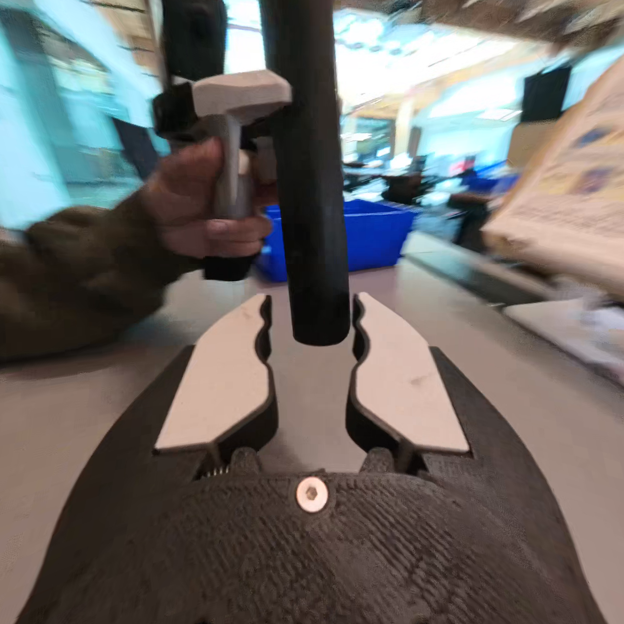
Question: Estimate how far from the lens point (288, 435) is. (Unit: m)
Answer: The depth is 0.194 m.

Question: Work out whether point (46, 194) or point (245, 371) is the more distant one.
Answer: Point (46, 194), I'd say.

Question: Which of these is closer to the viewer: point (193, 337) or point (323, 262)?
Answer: Point (323, 262), by the look of it.

